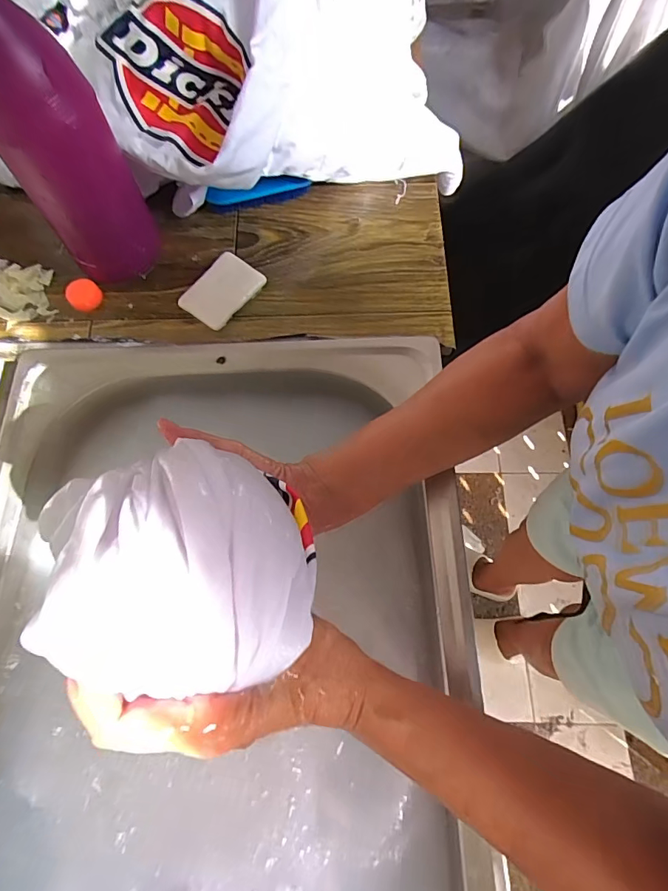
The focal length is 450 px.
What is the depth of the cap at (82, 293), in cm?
45.1
